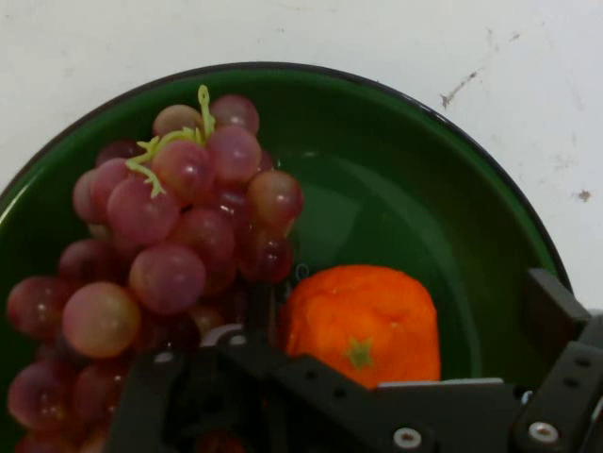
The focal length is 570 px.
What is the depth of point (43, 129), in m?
0.244
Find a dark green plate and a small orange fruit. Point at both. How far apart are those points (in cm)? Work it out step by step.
Dark green plate: pixel (425, 170), depth ≈ 22.4 cm
Small orange fruit: pixel (362, 315), depth ≈ 17.8 cm
Offset across the image ≈ 5.8 cm
Depth offset = 22.4 - 17.8 = 4.6 cm
Straight-line distance = sqrt(offset across the image^2 + depth offset^2) = sqrt(5.8^2 + 4.6^2) = 7.4 cm
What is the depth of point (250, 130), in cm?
21.4
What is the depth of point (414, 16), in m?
0.260
